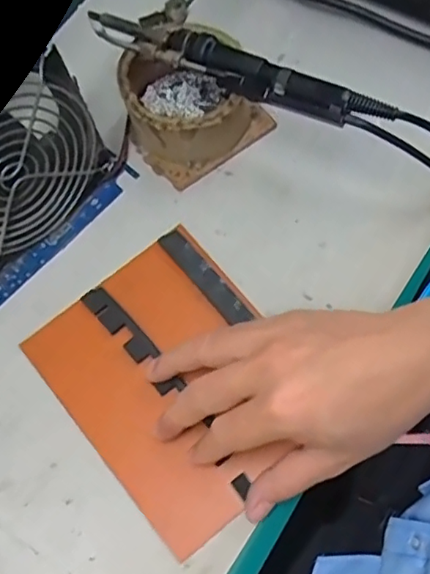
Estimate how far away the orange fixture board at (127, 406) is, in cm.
35.2
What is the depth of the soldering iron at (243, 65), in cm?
35.0
